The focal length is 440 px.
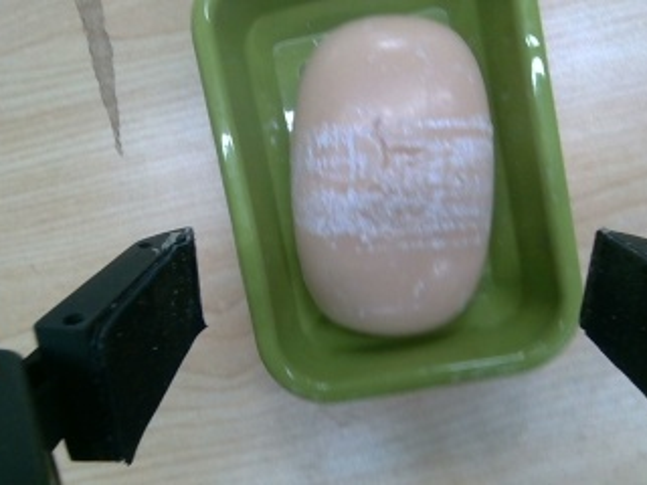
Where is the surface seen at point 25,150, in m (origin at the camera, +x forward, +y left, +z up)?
(0.170, 0.112, 0.035)

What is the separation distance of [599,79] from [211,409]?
182mm

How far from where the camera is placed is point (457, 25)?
0.140m

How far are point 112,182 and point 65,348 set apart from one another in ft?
0.382

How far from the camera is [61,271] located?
0.172 meters

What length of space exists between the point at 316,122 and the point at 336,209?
24 millimetres

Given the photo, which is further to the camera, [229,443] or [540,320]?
[229,443]

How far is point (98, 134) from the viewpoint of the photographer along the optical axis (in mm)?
166

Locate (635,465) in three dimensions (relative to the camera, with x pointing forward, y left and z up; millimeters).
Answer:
(150, -112, -80)

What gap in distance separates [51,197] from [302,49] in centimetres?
10.9

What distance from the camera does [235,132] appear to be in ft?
0.410

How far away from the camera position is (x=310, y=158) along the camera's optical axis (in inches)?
4.71

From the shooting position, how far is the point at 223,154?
123mm

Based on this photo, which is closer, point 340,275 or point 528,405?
point 340,275

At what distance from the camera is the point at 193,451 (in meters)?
0.171

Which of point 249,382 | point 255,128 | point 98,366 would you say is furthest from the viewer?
point 249,382

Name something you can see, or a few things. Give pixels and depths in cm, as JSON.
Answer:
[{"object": "green soap dish", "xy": [237, 182], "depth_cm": 12.3}]

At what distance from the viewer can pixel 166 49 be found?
160mm
